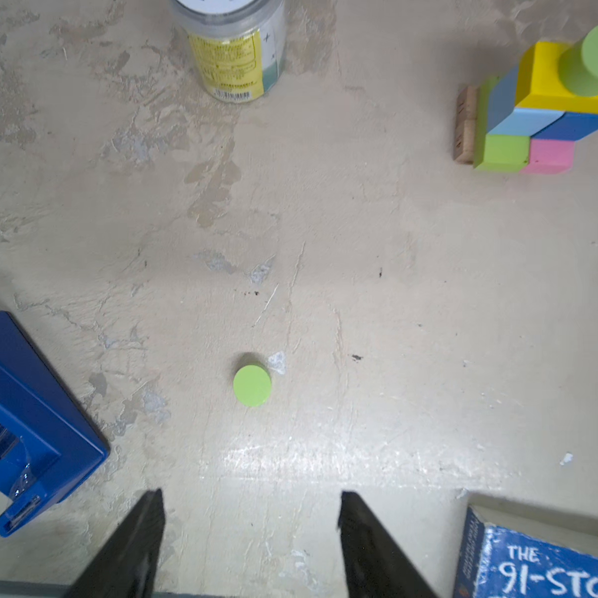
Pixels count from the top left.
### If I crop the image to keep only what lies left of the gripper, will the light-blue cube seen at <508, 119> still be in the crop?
no

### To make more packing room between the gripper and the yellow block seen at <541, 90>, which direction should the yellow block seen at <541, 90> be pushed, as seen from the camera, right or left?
right

